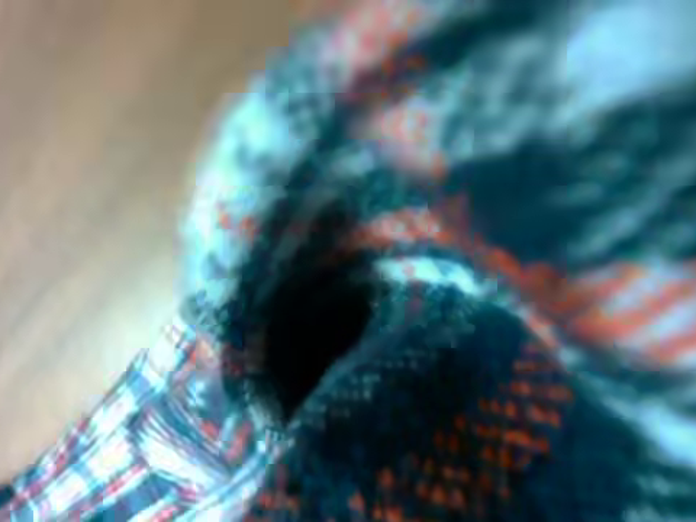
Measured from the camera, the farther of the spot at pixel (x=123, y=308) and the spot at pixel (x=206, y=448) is the spot at pixel (x=123, y=308).
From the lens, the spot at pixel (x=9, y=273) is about 41.9 cm away.
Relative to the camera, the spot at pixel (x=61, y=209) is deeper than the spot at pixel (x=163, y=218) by 5.8 cm.
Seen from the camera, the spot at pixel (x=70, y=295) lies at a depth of 37.6 cm.
